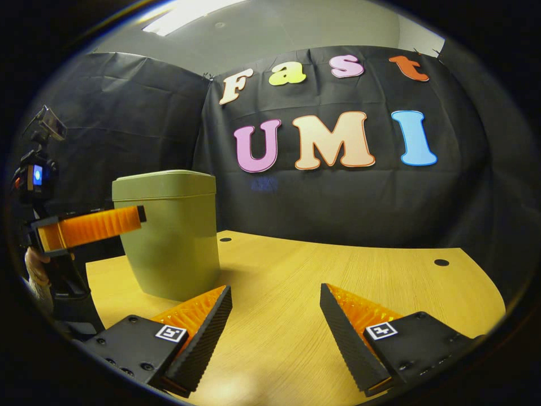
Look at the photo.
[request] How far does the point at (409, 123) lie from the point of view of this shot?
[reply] The depth is 0.582 meters.
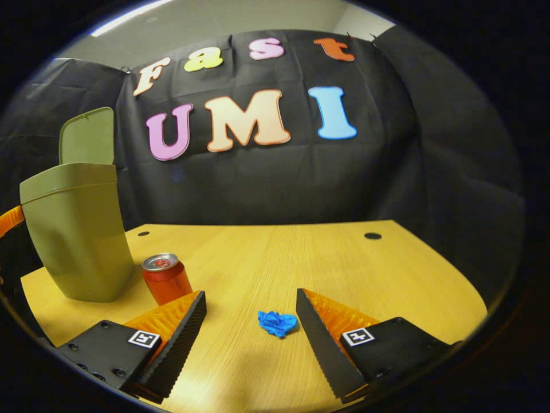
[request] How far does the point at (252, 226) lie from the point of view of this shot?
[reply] The depth is 0.675 meters.
